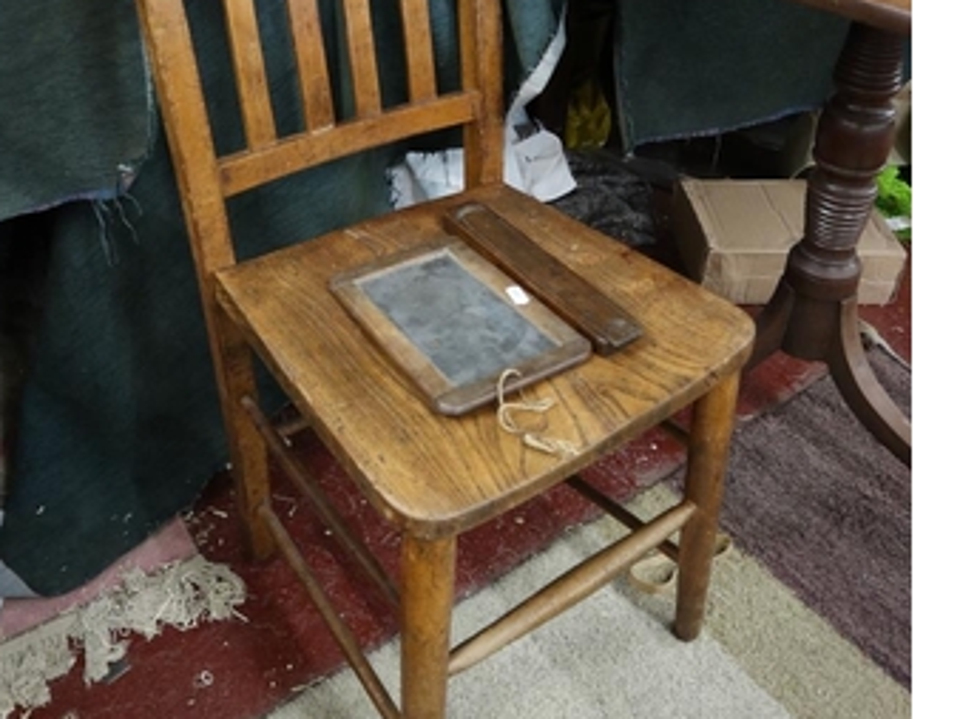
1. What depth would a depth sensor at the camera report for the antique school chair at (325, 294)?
about 4.3 ft
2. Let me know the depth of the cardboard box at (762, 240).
about 6.7 ft
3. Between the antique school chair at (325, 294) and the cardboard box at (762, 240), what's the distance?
about 3.1 ft
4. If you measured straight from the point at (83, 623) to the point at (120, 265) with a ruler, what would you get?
about 1.4 ft
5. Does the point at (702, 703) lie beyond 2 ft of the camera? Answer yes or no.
yes
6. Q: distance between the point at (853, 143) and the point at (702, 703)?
about 2.2 ft
